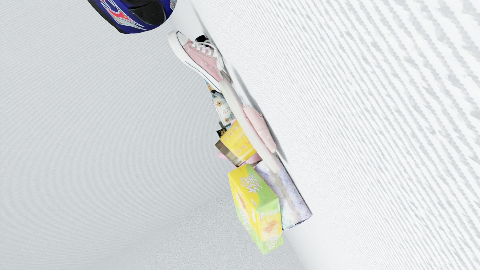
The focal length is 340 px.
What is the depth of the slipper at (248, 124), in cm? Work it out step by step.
Opposite edges: (220, 80), (275, 173)
Physical size across the line of sight ~ 26.7 cm
Size in pixels = sqrt((275 - 220)**2 + (173 - 80)**2) = 108 px
Distance from the camera = focal length * physical size / size in pixels = 340 * 26.7 / 108 = 84.1 cm
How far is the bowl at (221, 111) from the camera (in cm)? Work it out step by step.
Opposite edges: (217, 97), (228, 124)
Physical size across the line of sight ~ 11.1 cm
Size in pixels = sqrt((228 - 217)**2 + (124 - 97)**2) = 29 px
Distance from the camera = focal length * physical size / size in pixels = 340 * 11.1 / 29 = 130.1 cm
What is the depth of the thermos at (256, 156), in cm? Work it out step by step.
Opposite edges: (230, 121), (257, 162)
Physical size across the line of sight ~ 15.4 cm
Size in pixels = sqrt((257 - 230)**2 + (162 - 121)**2) = 49 px
Distance from the camera = focal length * physical size / size in pixels = 340 * 15.4 / 49 = 106.9 cm
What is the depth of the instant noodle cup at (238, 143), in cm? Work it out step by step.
Opposite edges: (224, 131), (248, 159)
Physical size across the line of sight ~ 10.2 cm
Size in pixels = sqrt((248 - 224)**2 + (159 - 131)**2) = 37 px
Distance from the camera = focal length * physical size / size in pixels = 340 * 10.2 / 37 = 93.7 cm
